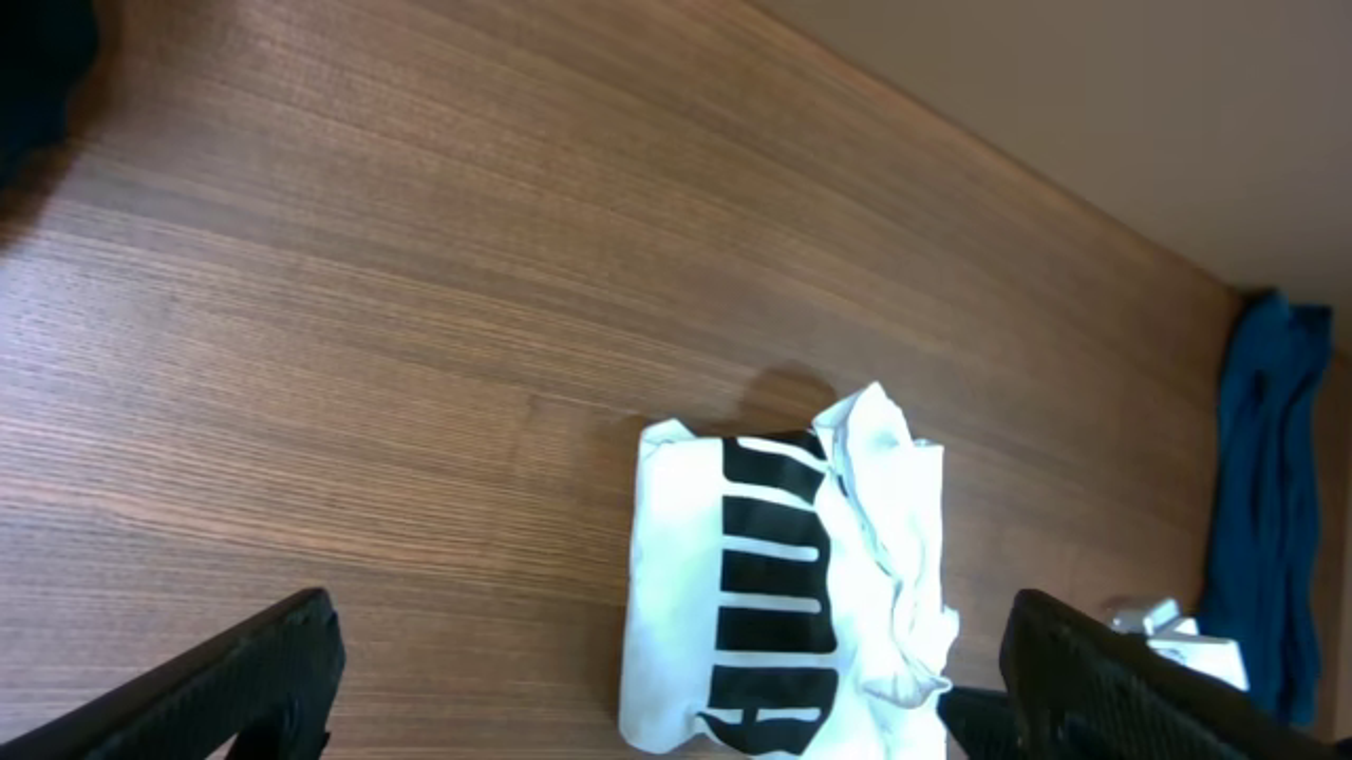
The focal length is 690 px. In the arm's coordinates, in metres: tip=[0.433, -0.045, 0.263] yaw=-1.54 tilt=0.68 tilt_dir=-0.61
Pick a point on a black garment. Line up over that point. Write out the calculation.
Black garment: at (53, 60)
Spot straight below the gripper: (433, 484)
Error right in the picture ≈ -0.154 m
Error up in the picture ≈ 0.174 m
Picture right, in the arm's axes = (cos(yaw), sin(yaw)) = (cos(-1.54), sin(-1.54)) = (0.031, -1.000)
Picture up, in the arm's axes = (-sin(yaw), cos(yaw)) = (1.000, 0.031)
Move = error right × picture right + error up × picture up = -0.154 × (0.031, -1.000) + 0.174 × (1.000, 0.031) = (0.169, 0.159) m
New position = tip + move = (0.433, -0.045) + (0.169, 0.159) = (0.602, 0.114) m
Distance to move = √(0.169² + 0.159²) = 0.232 m
Lined up already (within 0.02 m)? 0.232 ≥ 0.02, so no
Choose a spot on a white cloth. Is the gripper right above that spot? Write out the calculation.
White cloth: at (791, 625)
Spot straight below the gripper: (433, 484)
Error right in the picture ≈ 0.181 m
Error up in the picture ≈ -0.077 m
Picture right, in the arm's axes = (cos(yaw), sin(yaw)) = (cos(-1.54), sin(-1.54)) = (0.031, -1.000)
Picture up, in the arm's axes = (-sin(yaw), cos(yaw)) = (1.000, 0.031)
Move = error right × picture right + error up × picture up = 0.181 × (0.031, -1.000) + (-0.077) × (1.000, 0.031) = (-0.071, -0.183) m
New position = tip + move = (0.433, -0.045) + (-0.071, -0.183) = (0.362, -0.228) m
Distance to move = √((-0.071)² + (-0.183)²) = 0.196 m
Lined up (within 0.02 m)? 0.196 ≥ 0.02, so no
